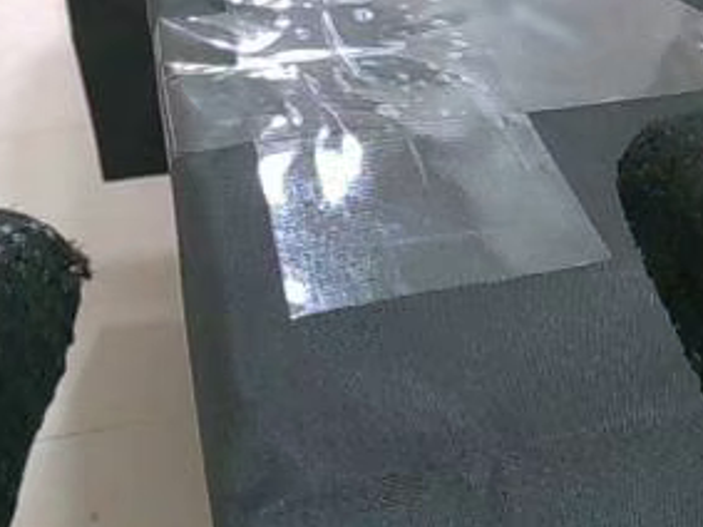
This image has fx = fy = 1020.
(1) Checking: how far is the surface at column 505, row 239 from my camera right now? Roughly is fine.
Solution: Maybe 187 mm.
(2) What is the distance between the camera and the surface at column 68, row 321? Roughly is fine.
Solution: The surface at column 68, row 321 sits about 109 mm away.
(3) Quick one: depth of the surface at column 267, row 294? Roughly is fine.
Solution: I'd estimate 179 mm.
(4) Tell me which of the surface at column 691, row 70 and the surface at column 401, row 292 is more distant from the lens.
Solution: I'd go with the surface at column 691, row 70.
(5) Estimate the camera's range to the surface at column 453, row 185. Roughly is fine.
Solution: The camera is 199 mm from the surface at column 453, row 185.
